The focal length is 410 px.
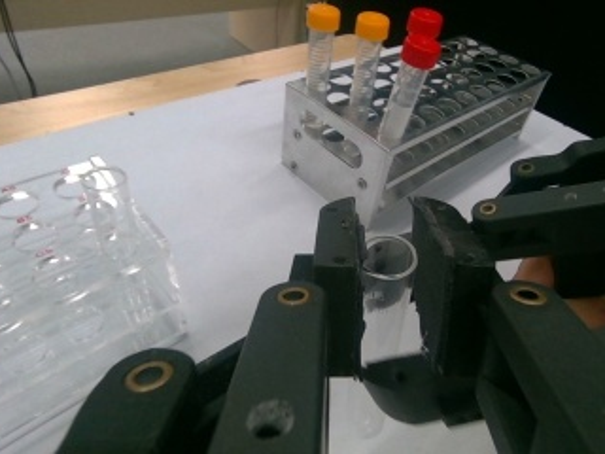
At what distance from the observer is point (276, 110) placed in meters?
0.414

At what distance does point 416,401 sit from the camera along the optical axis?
4.10 inches

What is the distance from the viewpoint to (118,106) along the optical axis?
0.430 m

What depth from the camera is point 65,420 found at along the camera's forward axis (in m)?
0.200

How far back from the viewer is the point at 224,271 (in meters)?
0.268

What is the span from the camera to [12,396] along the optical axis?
0.188 m

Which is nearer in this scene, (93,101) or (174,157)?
(174,157)

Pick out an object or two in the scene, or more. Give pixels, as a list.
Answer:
- clear glass tube (386, 275)

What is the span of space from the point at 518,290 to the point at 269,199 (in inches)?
10.25

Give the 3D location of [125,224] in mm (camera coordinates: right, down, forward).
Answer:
(-79, -1, 194)

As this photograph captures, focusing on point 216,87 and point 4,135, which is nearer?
point 4,135

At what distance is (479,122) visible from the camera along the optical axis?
32.5cm

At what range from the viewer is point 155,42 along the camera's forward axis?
2.136 metres

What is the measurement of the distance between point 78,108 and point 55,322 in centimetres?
31.2

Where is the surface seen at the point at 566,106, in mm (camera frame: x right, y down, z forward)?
(642, -293, 937)

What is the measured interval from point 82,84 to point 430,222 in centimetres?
200.7

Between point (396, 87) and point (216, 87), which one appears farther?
point (216, 87)

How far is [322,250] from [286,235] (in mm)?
210
